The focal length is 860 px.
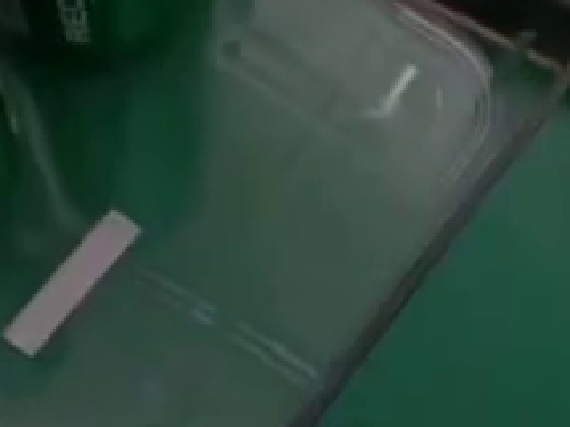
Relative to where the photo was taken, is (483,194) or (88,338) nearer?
(88,338)

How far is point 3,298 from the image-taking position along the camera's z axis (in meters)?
0.203

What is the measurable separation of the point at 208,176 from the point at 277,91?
0.031 meters

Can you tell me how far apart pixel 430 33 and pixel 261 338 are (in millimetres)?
100

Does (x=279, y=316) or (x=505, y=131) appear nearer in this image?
(x=279, y=316)

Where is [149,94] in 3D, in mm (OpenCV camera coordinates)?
(-36, -31, 232)

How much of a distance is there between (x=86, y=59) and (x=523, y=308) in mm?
124

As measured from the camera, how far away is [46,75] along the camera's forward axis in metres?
0.229

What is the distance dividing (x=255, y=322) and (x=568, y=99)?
106 mm

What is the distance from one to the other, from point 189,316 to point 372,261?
47mm

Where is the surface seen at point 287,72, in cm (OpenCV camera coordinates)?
(0.0, -3.7, 23.9)

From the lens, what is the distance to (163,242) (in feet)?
0.701

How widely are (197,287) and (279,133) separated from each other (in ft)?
0.157

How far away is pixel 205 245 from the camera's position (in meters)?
0.214

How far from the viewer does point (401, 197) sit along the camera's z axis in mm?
225

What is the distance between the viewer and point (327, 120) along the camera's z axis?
0.765 feet

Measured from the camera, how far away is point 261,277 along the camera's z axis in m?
0.212

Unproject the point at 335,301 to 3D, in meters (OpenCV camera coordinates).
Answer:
(0.012, 0.022, 0.210)

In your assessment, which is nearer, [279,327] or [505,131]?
[279,327]

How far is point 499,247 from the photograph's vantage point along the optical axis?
220 mm

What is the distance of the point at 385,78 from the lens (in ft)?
0.788
